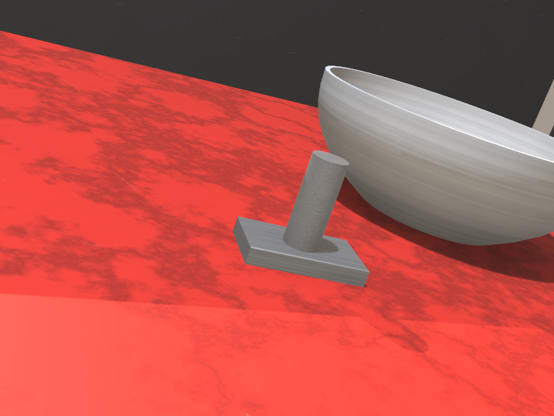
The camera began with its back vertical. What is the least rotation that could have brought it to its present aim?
18°
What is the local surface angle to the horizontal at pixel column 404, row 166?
67°
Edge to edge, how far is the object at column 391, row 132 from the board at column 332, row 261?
7.4 cm
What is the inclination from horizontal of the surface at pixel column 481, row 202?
59°
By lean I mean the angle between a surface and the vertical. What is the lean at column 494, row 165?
7°
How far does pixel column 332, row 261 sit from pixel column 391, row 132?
11.6 cm
